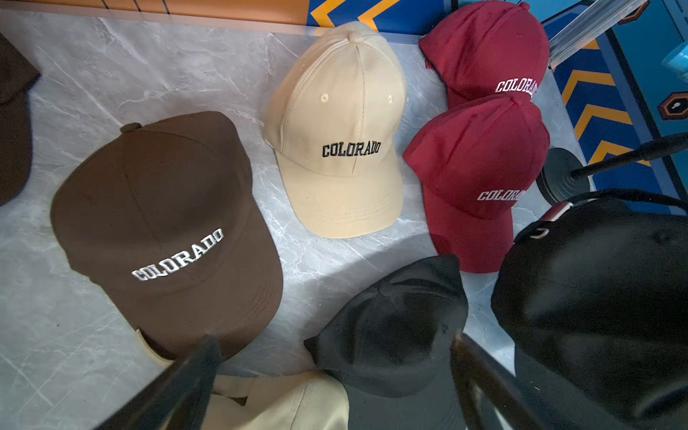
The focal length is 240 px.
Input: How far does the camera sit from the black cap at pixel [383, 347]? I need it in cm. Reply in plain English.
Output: It's about 23.6 centimeters away.
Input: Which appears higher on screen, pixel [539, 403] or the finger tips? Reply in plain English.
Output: The finger tips are higher in the picture.
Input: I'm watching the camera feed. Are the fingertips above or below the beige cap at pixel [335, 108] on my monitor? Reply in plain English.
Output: In the image, the fingertips are below the beige cap at pixel [335, 108].
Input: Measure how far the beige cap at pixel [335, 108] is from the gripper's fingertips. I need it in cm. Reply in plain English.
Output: The fingertips are 22.7 centimeters from the beige cap at pixel [335, 108].
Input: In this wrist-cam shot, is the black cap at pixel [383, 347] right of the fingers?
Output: yes
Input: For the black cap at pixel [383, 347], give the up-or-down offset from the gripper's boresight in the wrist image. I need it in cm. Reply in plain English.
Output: Just 13.1 centimeters down.
